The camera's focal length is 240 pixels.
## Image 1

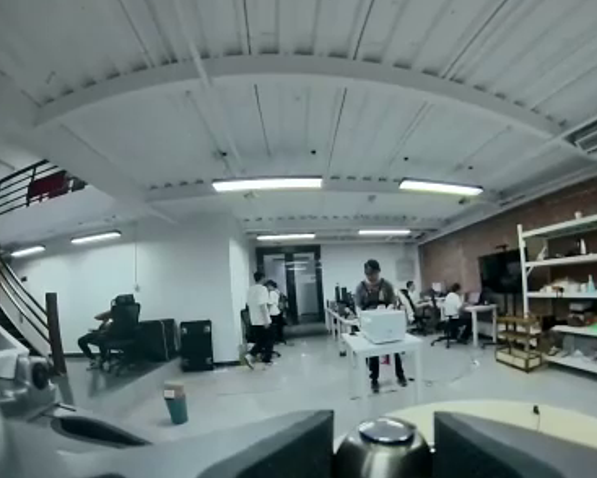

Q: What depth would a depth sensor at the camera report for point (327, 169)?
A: 3.37 meters.
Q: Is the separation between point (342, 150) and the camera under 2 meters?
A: No.
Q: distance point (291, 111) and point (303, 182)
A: 0.74 meters.
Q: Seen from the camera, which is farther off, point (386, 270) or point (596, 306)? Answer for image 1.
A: Point (386, 270).
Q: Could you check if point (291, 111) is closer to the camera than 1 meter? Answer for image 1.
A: No.
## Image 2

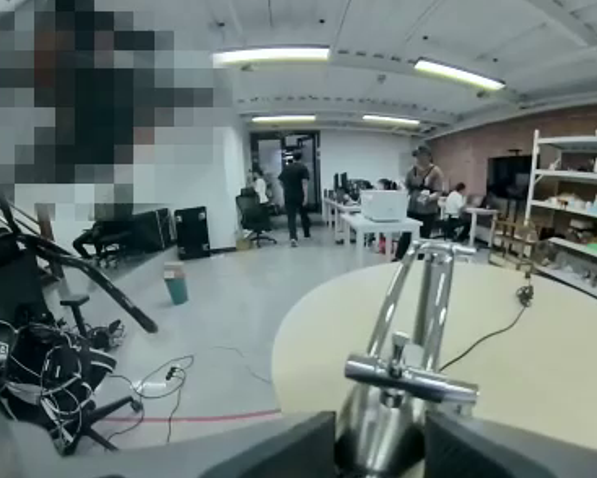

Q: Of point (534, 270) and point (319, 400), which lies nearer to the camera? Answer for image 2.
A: Point (319, 400).
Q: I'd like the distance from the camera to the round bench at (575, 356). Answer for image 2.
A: 0.24 meters.
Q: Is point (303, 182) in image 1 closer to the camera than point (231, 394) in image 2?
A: No.
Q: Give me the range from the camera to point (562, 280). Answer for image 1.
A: 1.92 meters.
